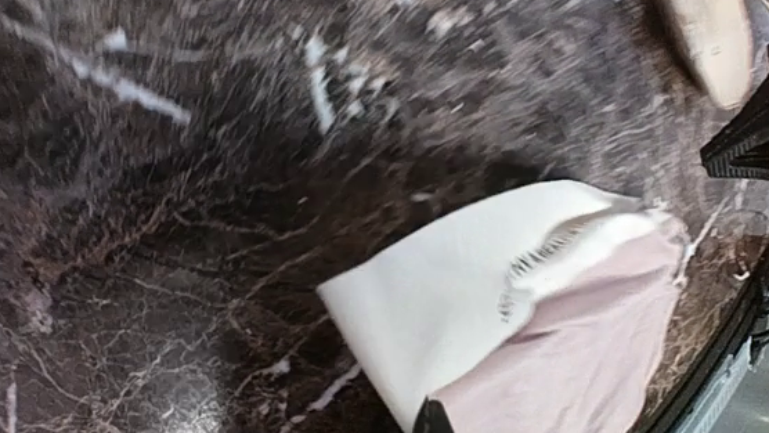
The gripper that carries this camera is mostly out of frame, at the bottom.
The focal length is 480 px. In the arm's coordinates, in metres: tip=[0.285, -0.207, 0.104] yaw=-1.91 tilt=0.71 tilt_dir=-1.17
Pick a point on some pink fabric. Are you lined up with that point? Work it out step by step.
Pink fabric: at (542, 415)
Spot straight below the gripper: (278, 319)
Offset right in the picture ≈ 0.117 m
Offset up in the picture ≈ -0.065 m
Picture right, in the arm's axes = (cos(yaw), sin(yaw)) = (cos(-1.91), sin(-1.91)) = (-0.333, -0.943)
Picture up, in the arm's axes = (-sin(yaw), cos(yaw)) = (0.943, -0.333)
Move = offset right · picture right + offset up · picture up = 0.117 · (-0.333, -0.943) + (-0.065) · (0.943, -0.333) = (-0.100, -0.089) m
Goal = tip + move = (0.285, -0.207) + (-0.100, -0.089) = (0.185, -0.296) m
Length of the move = √((-0.100)² + (-0.089)²) = 0.134 m
Lined up (within 0.02 m)? 0.134 ≥ 0.02, so no
